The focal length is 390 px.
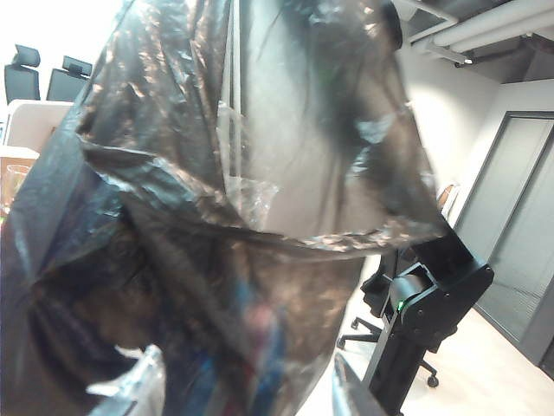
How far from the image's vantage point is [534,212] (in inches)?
167.18

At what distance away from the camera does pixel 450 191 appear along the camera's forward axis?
5340 millimetres

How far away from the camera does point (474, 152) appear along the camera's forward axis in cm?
543.2

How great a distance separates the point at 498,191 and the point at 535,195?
21.16 inches

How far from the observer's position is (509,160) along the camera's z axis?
15.770 ft

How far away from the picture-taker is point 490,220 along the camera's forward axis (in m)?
4.822

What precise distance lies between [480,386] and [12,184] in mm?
3122

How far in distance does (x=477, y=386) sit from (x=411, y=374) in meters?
2.890

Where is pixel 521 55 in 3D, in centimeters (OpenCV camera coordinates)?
(296.3, -191.7, 492.6)

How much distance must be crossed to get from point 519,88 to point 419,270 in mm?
5552

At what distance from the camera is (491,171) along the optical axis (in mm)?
5061

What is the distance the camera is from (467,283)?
42.4 cm

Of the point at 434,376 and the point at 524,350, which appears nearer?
the point at 434,376

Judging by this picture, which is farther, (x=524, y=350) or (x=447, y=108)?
(x=447, y=108)

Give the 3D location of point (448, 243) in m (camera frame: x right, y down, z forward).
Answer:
(0.180, 0.038, 0.431)

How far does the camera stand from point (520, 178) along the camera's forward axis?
4.558m

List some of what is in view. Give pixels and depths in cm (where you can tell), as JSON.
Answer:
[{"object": "crinkled bag", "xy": [260, 172]}, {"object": "office chair", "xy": [378, 293], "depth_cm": 267.0}]

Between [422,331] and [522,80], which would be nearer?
[422,331]
